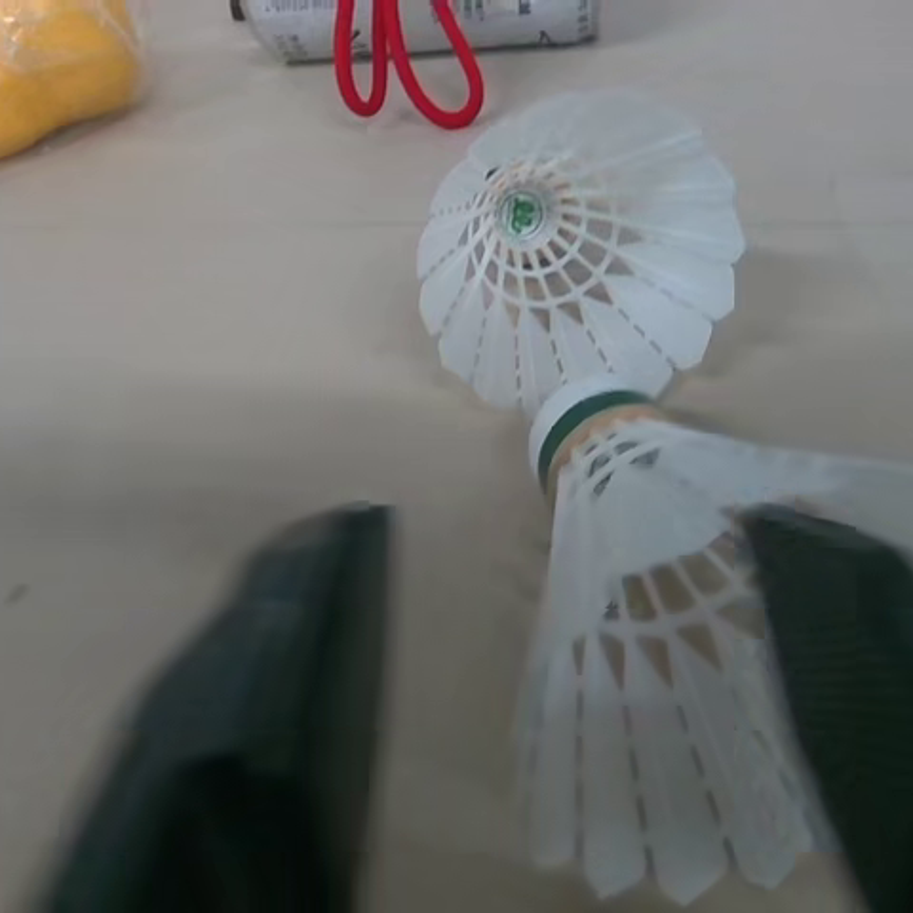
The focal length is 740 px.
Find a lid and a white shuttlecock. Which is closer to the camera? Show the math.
Lid: at (586, 398), depth ~ 15.0 cm
White shuttlecock: at (581, 246), depth ~ 17.2 cm
Compare the depths: 15.0 < 17.2
Closer: lid
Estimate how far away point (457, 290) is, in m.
0.17
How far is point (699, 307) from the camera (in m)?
0.17
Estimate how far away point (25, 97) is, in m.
0.28
